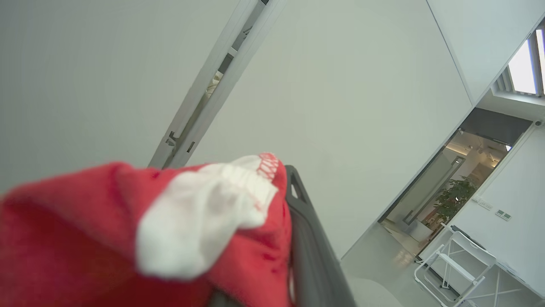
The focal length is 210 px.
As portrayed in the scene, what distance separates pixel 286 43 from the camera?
441 mm

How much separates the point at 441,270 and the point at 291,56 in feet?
12.164

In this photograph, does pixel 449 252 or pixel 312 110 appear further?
pixel 449 252

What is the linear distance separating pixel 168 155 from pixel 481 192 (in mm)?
3991

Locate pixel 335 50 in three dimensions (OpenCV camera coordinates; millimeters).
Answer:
(139, -261, 468)

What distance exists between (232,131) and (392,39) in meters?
0.441

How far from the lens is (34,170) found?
16.56 inches

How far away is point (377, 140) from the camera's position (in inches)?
24.94

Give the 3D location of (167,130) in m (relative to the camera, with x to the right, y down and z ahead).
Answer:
(-0.228, -0.085, 0.465)

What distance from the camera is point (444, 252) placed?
9.447 ft

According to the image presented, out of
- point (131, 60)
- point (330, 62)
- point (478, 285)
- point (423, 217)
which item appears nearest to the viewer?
point (131, 60)

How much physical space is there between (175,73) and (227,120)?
136 mm

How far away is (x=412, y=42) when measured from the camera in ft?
1.742

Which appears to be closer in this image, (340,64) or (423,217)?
(340,64)

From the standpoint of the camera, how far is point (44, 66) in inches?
14.15

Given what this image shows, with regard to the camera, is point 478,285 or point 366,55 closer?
point 366,55

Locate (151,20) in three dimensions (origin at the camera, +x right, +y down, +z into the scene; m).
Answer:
(-0.219, -0.269, 0.378)

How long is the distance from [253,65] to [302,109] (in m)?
0.151

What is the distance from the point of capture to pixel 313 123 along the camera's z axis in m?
0.541

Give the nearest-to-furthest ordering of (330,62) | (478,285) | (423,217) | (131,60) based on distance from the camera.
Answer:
(131,60), (330,62), (478,285), (423,217)

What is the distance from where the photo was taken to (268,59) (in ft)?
1.477

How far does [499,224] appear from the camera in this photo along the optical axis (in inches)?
103.13

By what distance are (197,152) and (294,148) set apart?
0.241 meters
